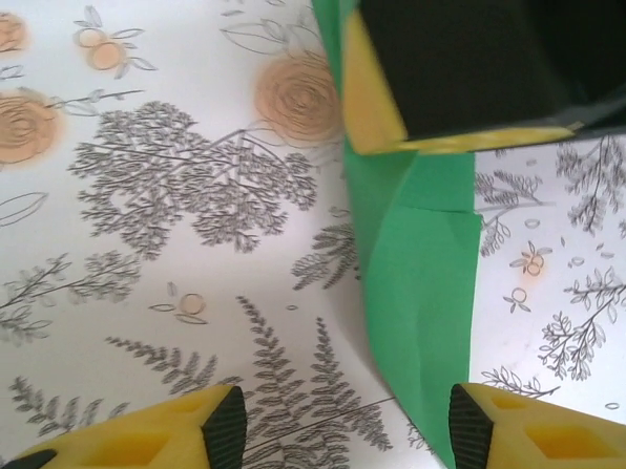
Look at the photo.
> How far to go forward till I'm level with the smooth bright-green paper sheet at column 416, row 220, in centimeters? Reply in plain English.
Along the gripper's pointing direction, the smooth bright-green paper sheet lies ahead of the fingertips by 7.5 cm.
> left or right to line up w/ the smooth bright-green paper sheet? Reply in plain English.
The side of the gripper that the smooth bright-green paper sheet is on is the right.
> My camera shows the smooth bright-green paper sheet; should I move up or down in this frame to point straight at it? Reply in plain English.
To be aimed dead at the smooth bright-green paper sheet, I should move in my camera view up.
